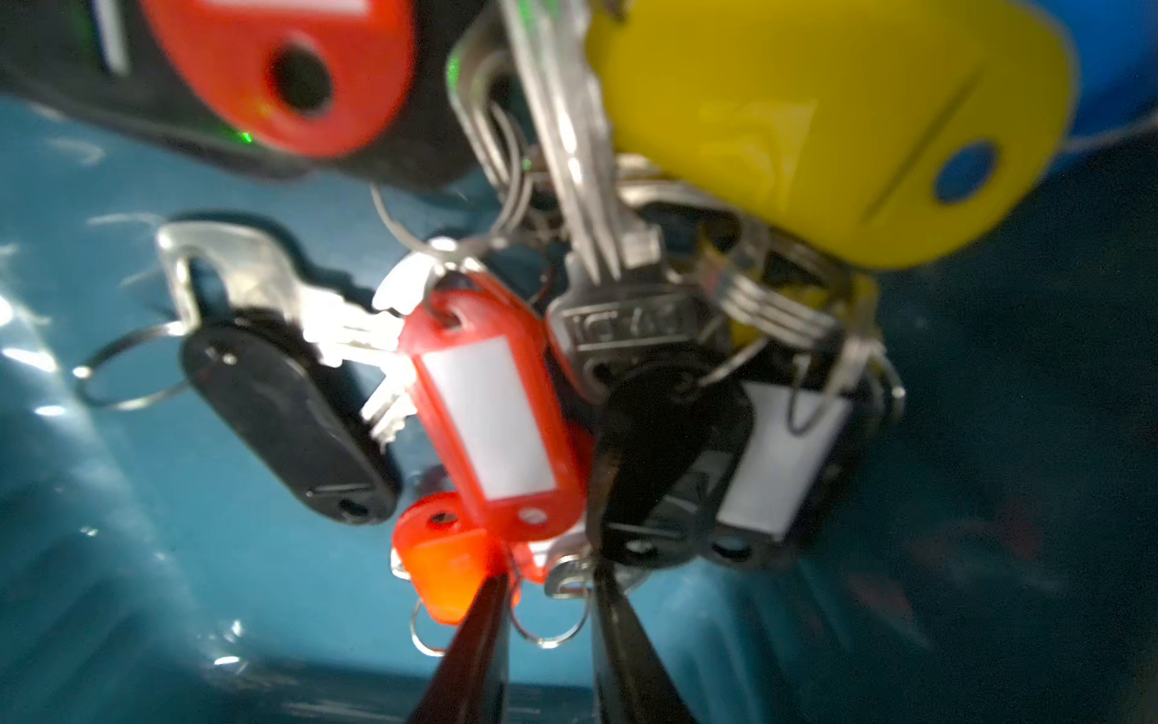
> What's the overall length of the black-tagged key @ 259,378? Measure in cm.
I make the black-tagged key @ 259,378 about 5 centimeters.
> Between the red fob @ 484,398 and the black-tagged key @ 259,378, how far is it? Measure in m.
Somewhere around 0.04 meters.
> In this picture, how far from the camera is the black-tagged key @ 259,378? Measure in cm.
Depth: 7 centimeters.
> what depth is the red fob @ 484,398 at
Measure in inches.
2 inches from the camera.
